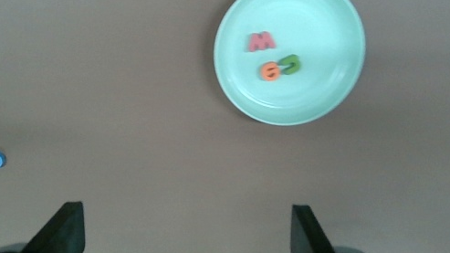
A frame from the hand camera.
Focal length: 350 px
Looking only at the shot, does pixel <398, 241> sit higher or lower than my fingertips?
lower

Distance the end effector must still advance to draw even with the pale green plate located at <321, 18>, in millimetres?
318

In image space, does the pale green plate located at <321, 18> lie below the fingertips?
no

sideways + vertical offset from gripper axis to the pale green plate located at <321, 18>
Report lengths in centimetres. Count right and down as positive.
[+15.7, -11.0]

